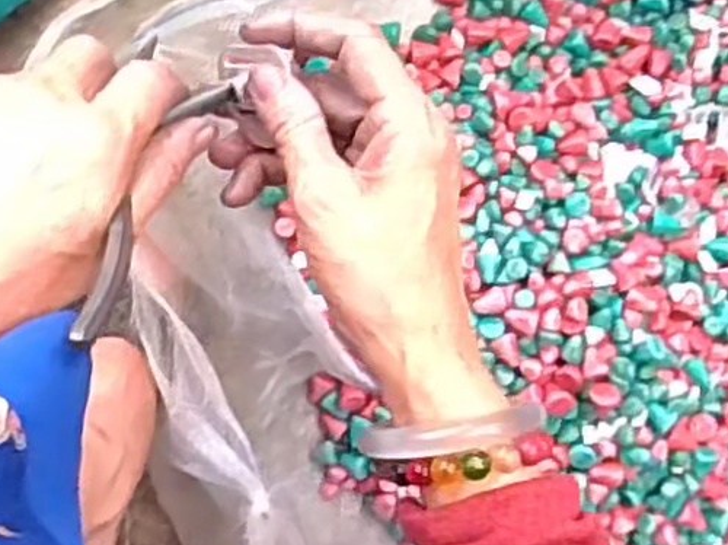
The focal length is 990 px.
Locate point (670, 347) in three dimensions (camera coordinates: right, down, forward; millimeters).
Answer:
(165, 40, 533)

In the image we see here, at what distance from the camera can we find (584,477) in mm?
520

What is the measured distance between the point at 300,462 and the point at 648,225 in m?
0.23

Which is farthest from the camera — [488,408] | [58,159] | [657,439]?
[657,439]

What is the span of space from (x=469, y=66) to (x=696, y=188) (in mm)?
145

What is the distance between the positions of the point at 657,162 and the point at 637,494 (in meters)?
0.18

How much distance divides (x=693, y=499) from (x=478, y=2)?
296 millimetres

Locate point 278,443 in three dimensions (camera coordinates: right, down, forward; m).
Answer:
(-0.046, 0.093, 0.542)

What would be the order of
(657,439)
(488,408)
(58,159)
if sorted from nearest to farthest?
(58,159) → (488,408) → (657,439)

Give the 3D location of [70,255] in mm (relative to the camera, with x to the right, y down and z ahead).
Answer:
(-88, -5, 297)

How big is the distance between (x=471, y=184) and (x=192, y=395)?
0.597 feet

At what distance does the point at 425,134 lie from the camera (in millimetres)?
322

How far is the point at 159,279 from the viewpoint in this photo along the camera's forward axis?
49.2 centimetres

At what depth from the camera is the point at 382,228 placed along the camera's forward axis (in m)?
0.31

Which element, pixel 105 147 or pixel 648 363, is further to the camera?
pixel 648 363

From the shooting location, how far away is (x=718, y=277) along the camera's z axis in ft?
1.83

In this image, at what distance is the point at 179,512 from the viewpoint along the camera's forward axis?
0.52 m

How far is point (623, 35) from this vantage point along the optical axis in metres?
0.56

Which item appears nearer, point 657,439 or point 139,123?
point 139,123

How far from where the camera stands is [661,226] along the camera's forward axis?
54.6 centimetres

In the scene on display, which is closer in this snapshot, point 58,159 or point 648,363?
point 58,159

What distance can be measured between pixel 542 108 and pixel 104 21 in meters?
0.24

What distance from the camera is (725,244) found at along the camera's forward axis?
559 millimetres
